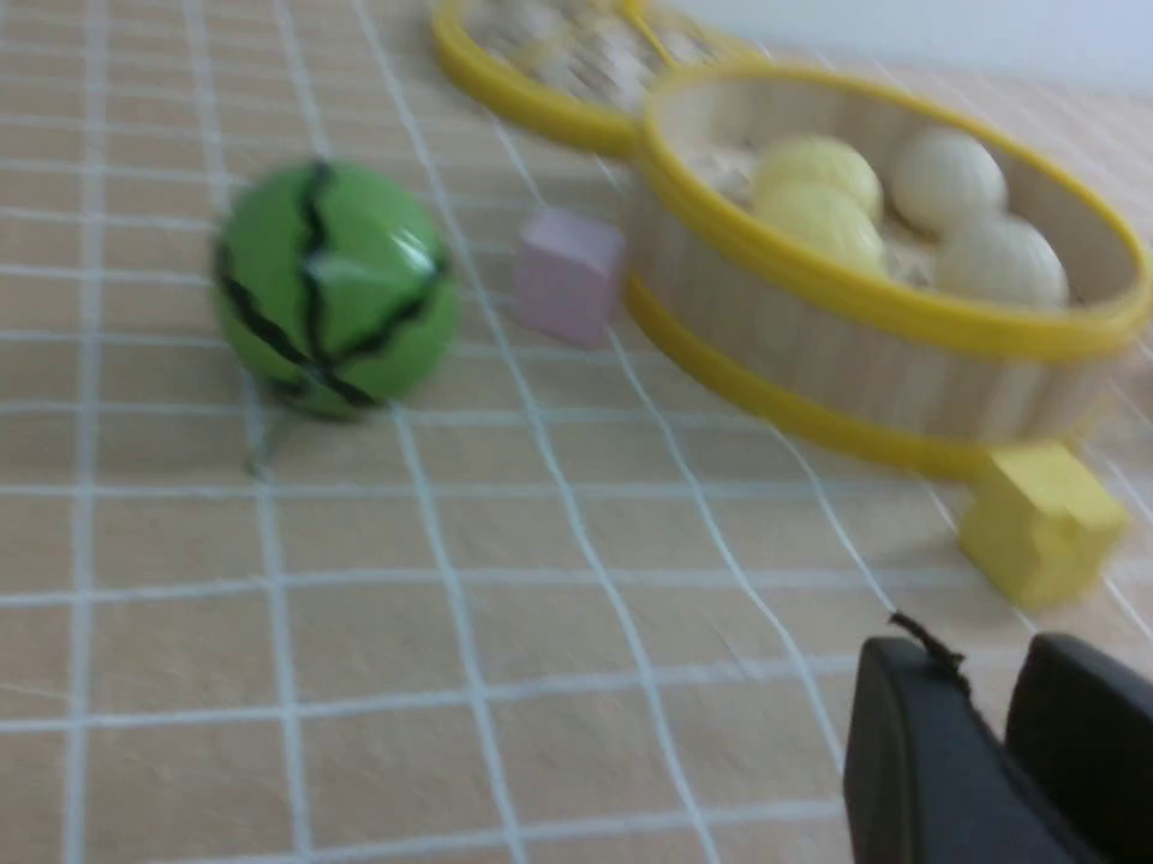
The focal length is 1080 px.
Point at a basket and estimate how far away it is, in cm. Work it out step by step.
Pixel: (902, 373)
Endpoints: (638, 174), (1109, 372)
Size in pixels = sqrt((1109 - 638)^2 + (372 - 174)^2) = 511 px
Physical size: about 18.7 cm
Distance = focal length * physical size / size in pixels = 1080 * 18.7 / 511 = 39.5 cm
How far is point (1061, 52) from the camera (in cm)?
86.3
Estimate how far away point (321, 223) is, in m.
0.303
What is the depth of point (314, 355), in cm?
30.7
